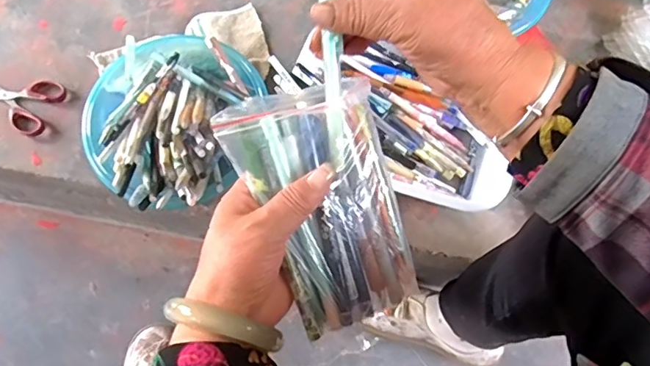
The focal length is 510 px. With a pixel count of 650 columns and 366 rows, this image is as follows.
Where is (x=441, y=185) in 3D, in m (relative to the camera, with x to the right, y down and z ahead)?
(0.145, 0.003, 0.634)

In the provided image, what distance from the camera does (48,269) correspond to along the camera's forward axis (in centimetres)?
81.7

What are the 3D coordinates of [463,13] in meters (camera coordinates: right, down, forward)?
(0.077, -0.094, 0.285)

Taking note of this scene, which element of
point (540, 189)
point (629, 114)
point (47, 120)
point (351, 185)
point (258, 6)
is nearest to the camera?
point (629, 114)

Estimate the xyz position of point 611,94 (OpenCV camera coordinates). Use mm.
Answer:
(157, -49, 281)

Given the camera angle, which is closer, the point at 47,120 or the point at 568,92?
the point at 568,92

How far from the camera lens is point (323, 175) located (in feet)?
1.021

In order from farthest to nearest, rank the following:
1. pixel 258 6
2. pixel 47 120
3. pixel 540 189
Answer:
pixel 258 6, pixel 47 120, pixel 540 189

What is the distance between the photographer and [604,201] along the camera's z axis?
287mm

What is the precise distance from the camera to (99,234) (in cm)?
83.3

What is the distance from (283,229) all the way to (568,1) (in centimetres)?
68.2

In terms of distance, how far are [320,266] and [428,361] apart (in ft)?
1.643

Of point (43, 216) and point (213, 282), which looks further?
point (43, 216)

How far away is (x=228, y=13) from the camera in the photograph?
2.525 feet

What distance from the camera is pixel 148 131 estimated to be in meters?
0.612

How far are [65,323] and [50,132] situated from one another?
29.8 cm

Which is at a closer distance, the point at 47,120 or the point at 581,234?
the point at 581,234

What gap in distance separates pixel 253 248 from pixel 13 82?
62.3cm

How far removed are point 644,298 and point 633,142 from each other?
0.104 meters

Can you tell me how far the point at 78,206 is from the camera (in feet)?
2.516

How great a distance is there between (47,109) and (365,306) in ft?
1.919

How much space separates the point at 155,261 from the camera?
0.807 m

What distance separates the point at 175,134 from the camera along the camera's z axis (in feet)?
1.863
